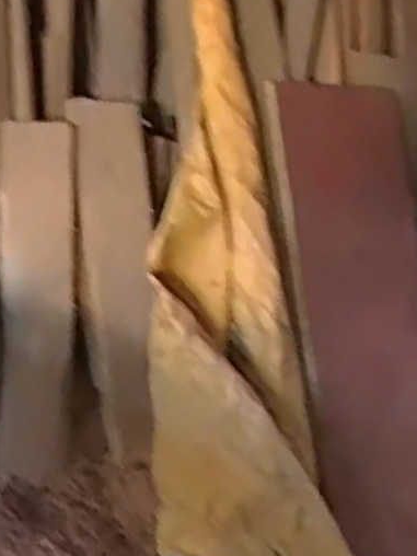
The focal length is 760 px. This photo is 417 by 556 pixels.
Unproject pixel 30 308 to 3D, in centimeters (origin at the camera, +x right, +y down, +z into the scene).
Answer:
(-39.8, 6.8, 171.6)

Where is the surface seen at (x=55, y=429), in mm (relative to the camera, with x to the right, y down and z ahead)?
(-342, 339, 1705)

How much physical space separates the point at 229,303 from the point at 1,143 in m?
0.63

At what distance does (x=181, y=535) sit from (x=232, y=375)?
0.35m

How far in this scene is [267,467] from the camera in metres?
1.54

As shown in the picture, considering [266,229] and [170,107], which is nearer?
[266,229]

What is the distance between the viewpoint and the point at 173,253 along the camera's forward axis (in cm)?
169.4

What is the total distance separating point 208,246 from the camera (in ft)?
5.64

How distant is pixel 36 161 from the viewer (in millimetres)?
1750

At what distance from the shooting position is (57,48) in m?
1.88

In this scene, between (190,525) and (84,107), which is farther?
(84,107)

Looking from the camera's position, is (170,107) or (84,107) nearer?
(84,107)

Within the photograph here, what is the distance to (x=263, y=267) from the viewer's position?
5.724ft

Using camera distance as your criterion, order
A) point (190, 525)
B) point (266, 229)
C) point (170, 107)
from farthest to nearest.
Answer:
1. point (170, 107)
2. point (266, 229)
3. point (190, 525)

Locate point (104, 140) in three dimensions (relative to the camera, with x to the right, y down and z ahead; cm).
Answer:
(-23.7, -31.3, 176.0)

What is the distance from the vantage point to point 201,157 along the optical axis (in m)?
1.80

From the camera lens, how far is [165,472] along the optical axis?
161.0 centimetres

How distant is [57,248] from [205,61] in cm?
55.8

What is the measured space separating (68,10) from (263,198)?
0.68 metres

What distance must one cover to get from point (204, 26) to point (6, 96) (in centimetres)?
48.7

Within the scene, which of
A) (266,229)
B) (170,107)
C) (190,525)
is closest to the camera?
(190,525)

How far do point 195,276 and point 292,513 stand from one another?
549 mm

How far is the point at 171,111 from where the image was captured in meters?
1.94
